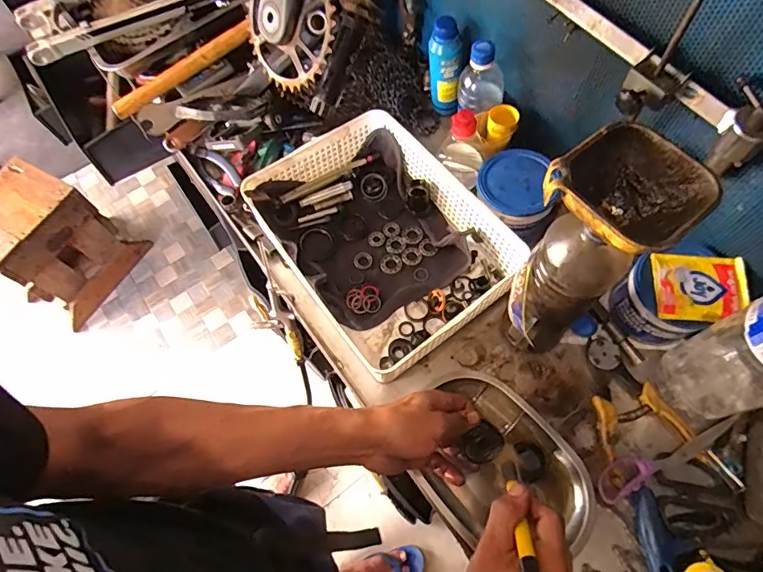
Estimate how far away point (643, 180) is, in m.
0.315
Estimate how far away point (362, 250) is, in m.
0.590
